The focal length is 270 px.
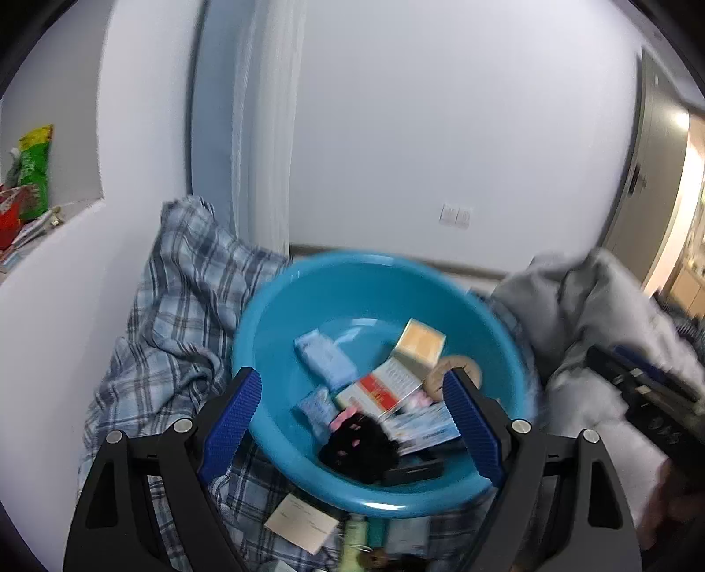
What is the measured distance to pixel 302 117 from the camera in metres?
1.00

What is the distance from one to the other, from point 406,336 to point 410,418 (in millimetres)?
111

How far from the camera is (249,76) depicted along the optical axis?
47.1cm

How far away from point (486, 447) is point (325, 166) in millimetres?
1288

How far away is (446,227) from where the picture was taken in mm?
1365

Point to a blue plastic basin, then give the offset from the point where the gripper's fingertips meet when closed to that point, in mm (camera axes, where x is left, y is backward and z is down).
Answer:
[273, 335], offset (92, -192, 15)

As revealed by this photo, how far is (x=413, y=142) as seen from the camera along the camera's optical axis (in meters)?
1.08

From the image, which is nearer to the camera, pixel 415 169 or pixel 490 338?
pixel 490 338

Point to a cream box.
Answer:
[419,341]

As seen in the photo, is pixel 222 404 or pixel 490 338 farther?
pixel 490 338

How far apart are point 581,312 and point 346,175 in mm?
1142

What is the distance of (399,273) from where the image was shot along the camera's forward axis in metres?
0.41

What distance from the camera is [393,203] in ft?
4.24

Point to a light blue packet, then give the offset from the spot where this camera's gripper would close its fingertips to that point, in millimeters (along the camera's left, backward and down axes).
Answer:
(324, 359), offset (31, -210, 48)

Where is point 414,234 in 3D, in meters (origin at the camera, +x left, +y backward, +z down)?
(-0.349, -1.397, -0.324)

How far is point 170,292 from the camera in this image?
32.4cm

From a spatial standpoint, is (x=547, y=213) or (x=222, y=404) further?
(x=547, y=213)

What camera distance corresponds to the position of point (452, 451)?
251 mm

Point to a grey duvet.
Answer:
(595, 308)

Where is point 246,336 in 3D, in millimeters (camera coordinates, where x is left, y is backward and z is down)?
(103, -259, 42)

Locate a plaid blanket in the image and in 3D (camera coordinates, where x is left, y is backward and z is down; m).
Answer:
(176, 317), at (0.228, -0.307, 0.030)

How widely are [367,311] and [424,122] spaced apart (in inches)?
41.25
